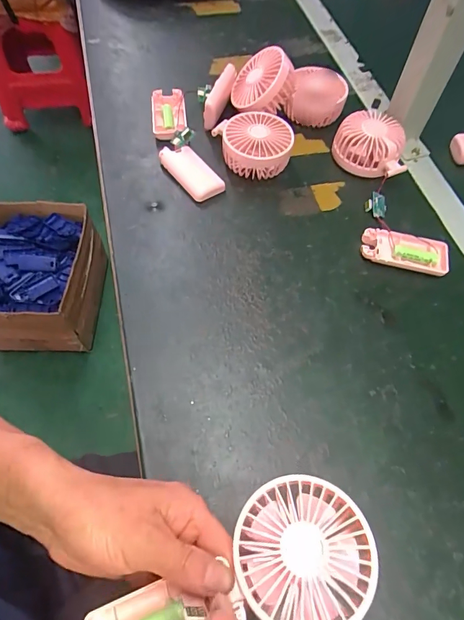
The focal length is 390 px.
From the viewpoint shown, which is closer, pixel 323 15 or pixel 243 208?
pixel 243 208

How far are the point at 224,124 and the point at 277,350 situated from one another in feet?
0.99

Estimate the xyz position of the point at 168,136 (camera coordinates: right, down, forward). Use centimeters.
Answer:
(-8.3, -22.6, 50.6)

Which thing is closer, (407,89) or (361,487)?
(361,487)

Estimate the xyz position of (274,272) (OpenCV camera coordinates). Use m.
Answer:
(0.047, -0.042, 0.428)

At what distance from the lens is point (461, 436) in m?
0.35

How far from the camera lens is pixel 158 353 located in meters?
0.38

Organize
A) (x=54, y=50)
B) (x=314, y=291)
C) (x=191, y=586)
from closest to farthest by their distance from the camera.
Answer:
1. (x=191, y=586)
2. (x=314, y=291)
3. (x=54, y=50)

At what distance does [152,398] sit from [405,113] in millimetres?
479

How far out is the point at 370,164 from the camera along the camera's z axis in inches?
19.54

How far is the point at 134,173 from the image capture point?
1.584 feet

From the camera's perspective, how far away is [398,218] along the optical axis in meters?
0.49

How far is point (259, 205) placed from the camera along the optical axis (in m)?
0.47

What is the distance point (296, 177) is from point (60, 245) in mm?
777

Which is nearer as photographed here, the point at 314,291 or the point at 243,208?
the point at 314,291

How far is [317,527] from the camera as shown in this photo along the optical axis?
247mm

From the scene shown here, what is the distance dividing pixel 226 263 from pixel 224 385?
0.463ft

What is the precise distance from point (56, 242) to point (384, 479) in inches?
39.25

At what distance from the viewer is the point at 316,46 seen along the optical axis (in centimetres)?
66.4

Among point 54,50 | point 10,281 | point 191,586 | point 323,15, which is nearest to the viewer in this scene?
point 191,586

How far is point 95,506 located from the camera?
0.24 meters

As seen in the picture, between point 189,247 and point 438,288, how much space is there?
0.28 meters

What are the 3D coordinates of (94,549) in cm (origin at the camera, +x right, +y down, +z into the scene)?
(-8.2, 14.3, 23.2)
